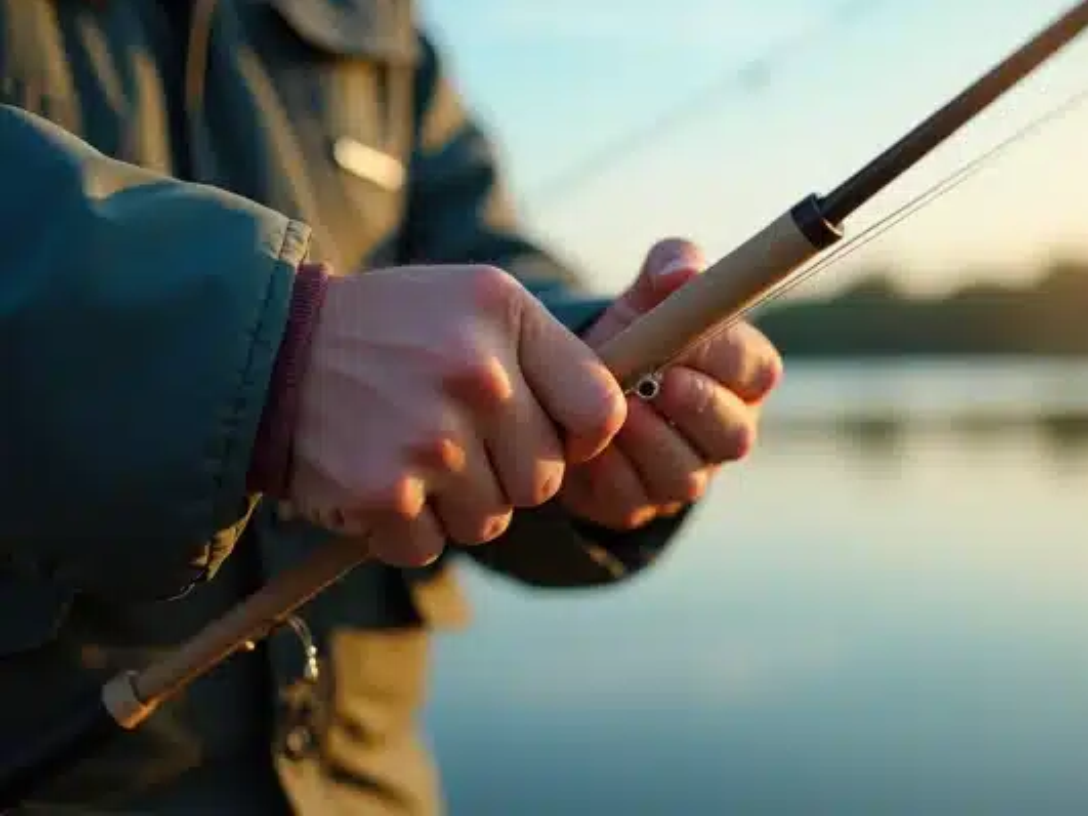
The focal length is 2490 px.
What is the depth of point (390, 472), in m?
0.804
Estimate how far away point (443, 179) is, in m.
1.233
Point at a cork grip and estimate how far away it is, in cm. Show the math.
Pixel: (347, 552)
Edges: (113, 712), (814, 220)
Size in pixels = sqrt((814 - 113)**2 + (712 - 220)**2) = 856 px
Physical size ~ 29.7 cm
Distance from the camera = focal length * physical size / size in pixels = 2490 * 29.7 / 856 = 86.4 cm
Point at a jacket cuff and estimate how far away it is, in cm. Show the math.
Pixel: (287, 386)
Edges: (263, 493), (314, 265)
Size in pixels = sqrt((314 - 263)**2 + (493 - 265)**2) = 234 px
Physical size ~ 7.7 cm
Distance from the camera = focal length * physical size / size in pixels = 2490 * 7.7 / 234 = 81.9 cm
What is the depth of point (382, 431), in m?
0.803
